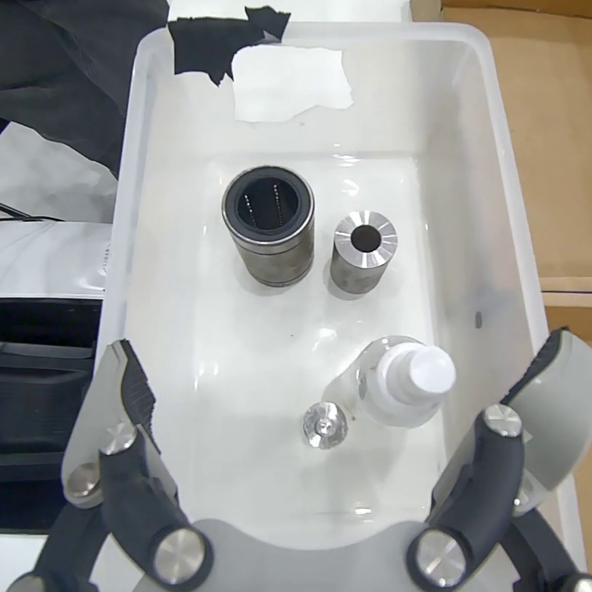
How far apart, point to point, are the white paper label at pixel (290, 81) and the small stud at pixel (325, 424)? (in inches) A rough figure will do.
8 in.
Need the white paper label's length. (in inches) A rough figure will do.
3 in.
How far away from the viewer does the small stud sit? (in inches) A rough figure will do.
7 in.
